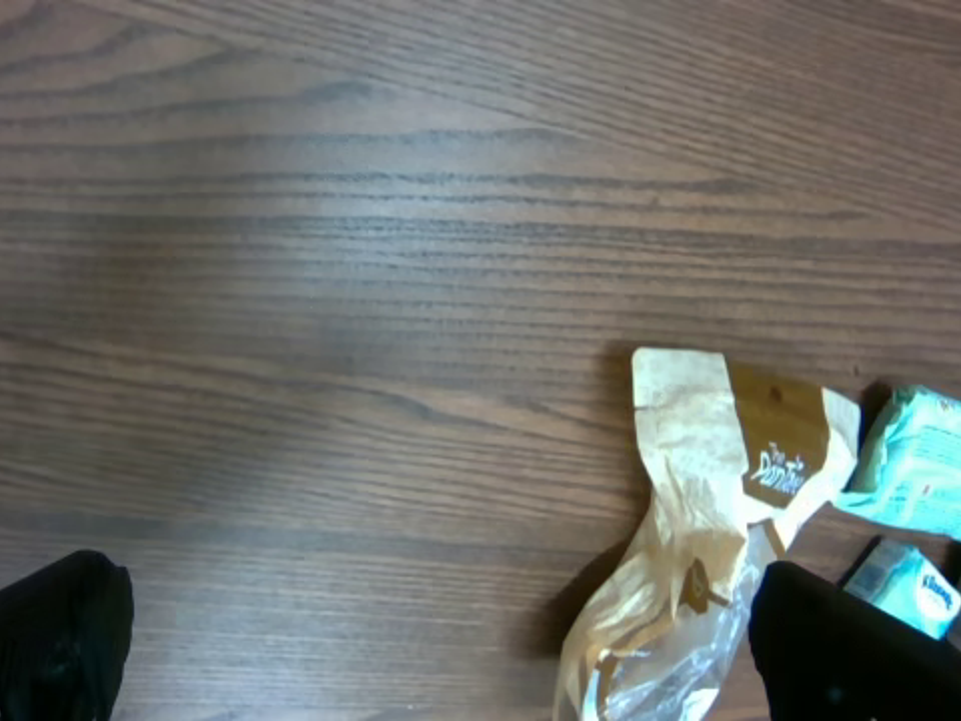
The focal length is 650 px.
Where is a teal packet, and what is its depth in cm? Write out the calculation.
Location: (943, 459)
Edge pixels: (917, 532), (958, 400)
Size in pixels = √((958 − 917)² + (532 − 400)²) = 138 px
Actual size ≈ 7.5 cm
Depth = focal length × actual size ÷ size in pixels = 650 × 7.5 ÷ 138 = 35.3 cm
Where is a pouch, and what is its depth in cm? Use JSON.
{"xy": [723, 481], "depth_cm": 27.4}
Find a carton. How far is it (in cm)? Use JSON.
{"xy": [903, 583], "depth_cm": 35.1}
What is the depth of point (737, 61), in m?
0.296
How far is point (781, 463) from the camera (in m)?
0.286
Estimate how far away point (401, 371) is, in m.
0.286
